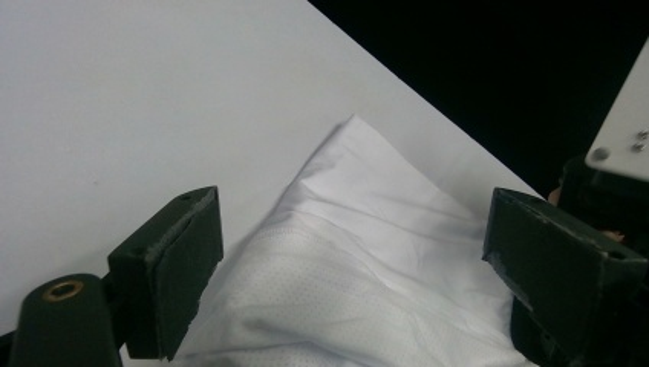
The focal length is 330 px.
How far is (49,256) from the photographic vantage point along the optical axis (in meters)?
0.124

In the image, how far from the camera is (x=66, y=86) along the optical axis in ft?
0.577

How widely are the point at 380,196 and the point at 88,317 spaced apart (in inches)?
8.42

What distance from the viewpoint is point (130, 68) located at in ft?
0.684

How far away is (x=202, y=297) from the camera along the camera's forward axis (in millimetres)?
141

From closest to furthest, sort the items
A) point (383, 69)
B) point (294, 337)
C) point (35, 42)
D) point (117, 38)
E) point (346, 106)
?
point (294, 337) → point (35, 42) → point (117, 38) → point (346, 106) → point (383, 69)

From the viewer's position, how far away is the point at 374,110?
341 mm

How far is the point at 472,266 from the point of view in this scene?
0.817ft

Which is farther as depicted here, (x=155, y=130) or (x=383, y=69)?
(x=383, y=69)

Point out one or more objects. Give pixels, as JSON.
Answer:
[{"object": "white fabric", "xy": [360, 259]}]

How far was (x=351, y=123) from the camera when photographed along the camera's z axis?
11.75 inches

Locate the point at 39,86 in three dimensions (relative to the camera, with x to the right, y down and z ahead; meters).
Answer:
(-0.145, -0.050, 0.168)

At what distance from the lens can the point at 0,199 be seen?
12.8 cm

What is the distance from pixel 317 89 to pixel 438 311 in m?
0.213

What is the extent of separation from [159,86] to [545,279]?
22.3cm

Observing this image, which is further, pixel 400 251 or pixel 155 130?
pixel 400 251

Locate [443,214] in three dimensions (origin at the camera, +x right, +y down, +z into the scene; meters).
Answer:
(0.098, 0.026, 0.275)

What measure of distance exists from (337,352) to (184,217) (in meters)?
0.105
